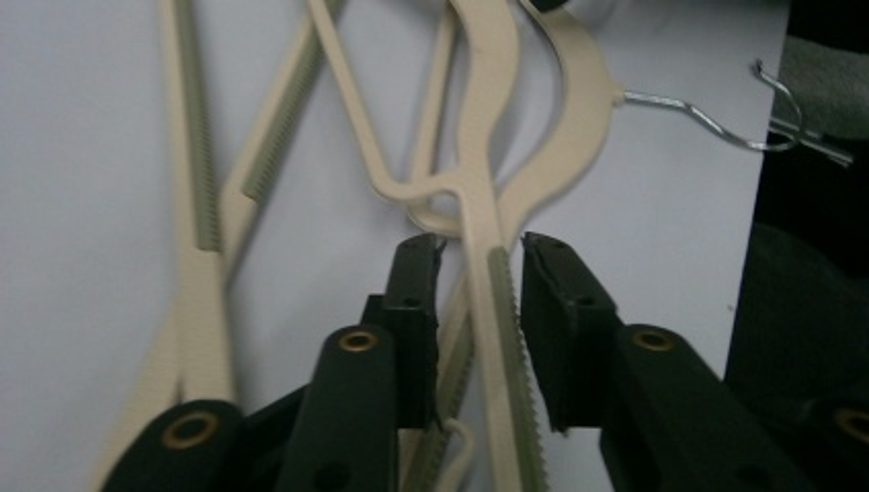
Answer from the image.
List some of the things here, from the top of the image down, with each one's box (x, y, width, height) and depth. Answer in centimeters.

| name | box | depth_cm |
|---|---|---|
| beige plastic clothes hanger | [90, 0, 232, 490] | 11.0 |
| beige plastic clothes hanger | [307, 0, 238, 490] | 8.7 |
| beige plastic clothes hanger | [402, 2, 221, 490] | 16.8 |

